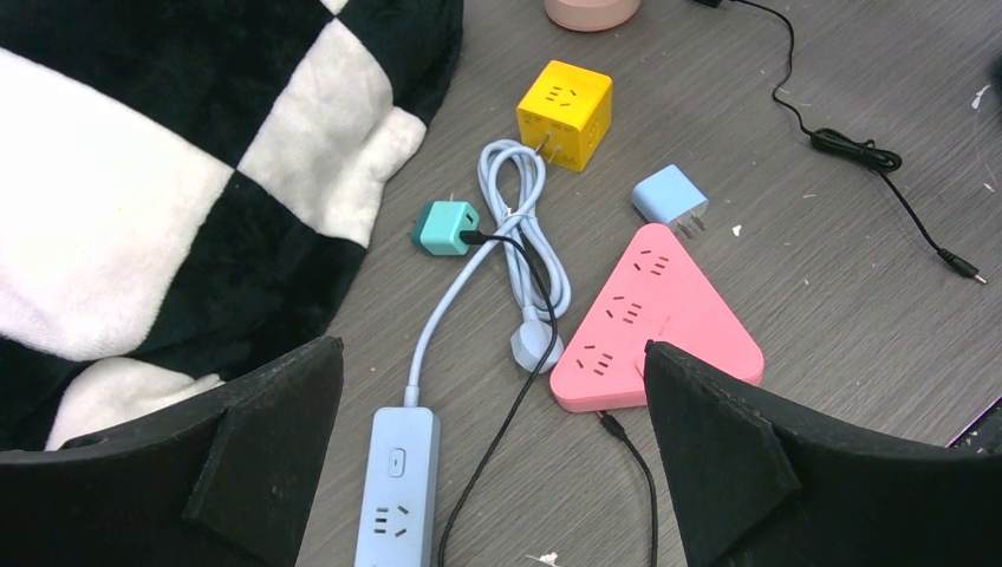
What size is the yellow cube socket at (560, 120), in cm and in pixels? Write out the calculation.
Actual span ≈ 7.7 cm
Opposite edges: (541, 154), (591, 71)
Span in pixels = √((591 - 541)² + (154 - 71)²) = 97 px
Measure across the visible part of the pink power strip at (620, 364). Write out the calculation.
Actual span ≈ 12.7 cm
Opposite edges: (564, 407), (716, 293)
Span in pixels = √((716 - 564)² + (407 - 293)²) = 190 px
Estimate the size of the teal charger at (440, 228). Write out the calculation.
Actual span ≈ 5.1 cm
Opposite edges: (414, 228), (476, 228)
Span in pixels = 476 - 414 = 62 px
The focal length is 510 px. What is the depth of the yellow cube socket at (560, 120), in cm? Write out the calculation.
Distance = focal length · actual span / span in pixels = 510 · 7.7 / 97 = 40.5 cm
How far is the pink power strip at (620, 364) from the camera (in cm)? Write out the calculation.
Distance = focal length · actual span / span in pixels = 510 · 12.7 / 190 = 34.1 cm
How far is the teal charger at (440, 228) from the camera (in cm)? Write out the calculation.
Distance = focal length · actual span / span in pixels = 510 · 5.1 / 62 = 42.0 cm
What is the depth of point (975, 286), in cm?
35.4
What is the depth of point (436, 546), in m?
0.34
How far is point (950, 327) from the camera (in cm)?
34.5
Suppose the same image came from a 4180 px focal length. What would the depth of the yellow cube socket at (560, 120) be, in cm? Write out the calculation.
Distance = focal length · actual span / span in pixels = 4180 · 7.7 / 97 = 331.8 cm
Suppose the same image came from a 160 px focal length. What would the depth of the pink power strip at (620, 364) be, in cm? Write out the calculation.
Distance = focal length · actual span / span in pixels = 160 · 12.7 / 190 = 10.7 cm
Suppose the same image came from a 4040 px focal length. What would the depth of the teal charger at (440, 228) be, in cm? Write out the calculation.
Distance = focal length · actual span / span in pixels = 4040 · 5.1 / 62 = 332.3 cm
